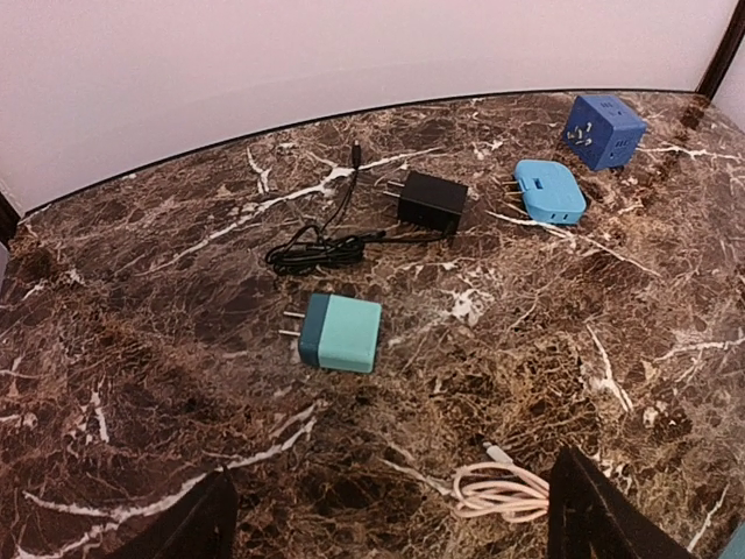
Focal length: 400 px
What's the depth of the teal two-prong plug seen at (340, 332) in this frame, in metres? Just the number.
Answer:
0.232
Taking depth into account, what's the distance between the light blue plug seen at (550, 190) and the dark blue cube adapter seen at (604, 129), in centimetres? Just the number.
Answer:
9.8
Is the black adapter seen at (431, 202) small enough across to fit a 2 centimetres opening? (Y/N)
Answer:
N
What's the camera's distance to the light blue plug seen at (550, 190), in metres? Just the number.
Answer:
0.314
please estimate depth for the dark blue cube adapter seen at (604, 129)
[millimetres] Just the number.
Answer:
319
